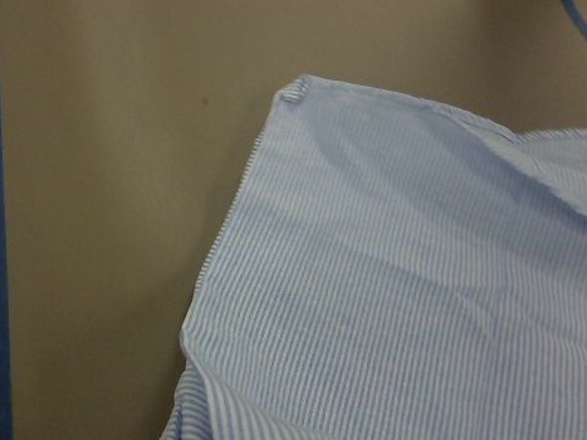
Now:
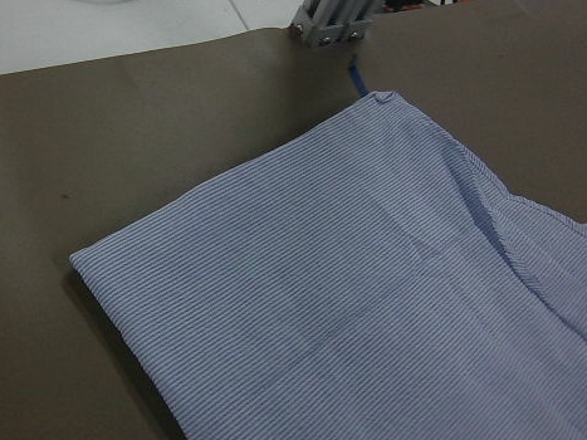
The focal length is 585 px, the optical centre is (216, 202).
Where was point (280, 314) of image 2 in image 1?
[462, 259]
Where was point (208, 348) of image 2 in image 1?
[364, 284]
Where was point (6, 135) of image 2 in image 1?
[150, 34]
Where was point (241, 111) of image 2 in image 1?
[421, 31]
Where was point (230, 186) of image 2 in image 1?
[403, 108]
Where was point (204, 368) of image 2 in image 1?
[357, 307]
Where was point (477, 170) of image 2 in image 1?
out of view
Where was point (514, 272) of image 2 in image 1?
out of view
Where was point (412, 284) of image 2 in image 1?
out of view
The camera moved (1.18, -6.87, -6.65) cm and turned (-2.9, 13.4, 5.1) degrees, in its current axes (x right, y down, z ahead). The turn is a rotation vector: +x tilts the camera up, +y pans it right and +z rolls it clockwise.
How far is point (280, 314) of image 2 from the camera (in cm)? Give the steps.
Match in image 1: (462, 259)
Lens distortion: small
Corrected for the turn = (462, 259) rotated by (2.9, -13.4, -5.1) degrees = (315, 212)
Shift in y = 212 − 314 = -102 px
Pixels from centre = 212 − 202 = 10 px
Depth = (focal length × move down − pixels from centre × move ahead) / shift = (585 × (-6.87) − 10 × (-6.65)) / (-102) = (-4018.95 − (-66.5)) / (-102) = -3952.45 / (-102) = 38.7 cm
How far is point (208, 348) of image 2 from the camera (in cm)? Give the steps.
Match in image 1: (364, 284)
Lens distortion: small
Corrected for the turn = (364, 284) rotated by (2.9, -13.4, -5.1) degrees = (229, 245)
Shift in y = 245 − 348 = -103 px
Pixels from centre = 245 − 202 = 43 px
Depth = (focal length × move down − pixels from centre × move ahead) / shift = (585 × (-6.87) − 43 × (-6.65)) / (-103) = (-4018.95 − (-285.95)) / (-103) = -3733 / (-103) = 36.2 cm
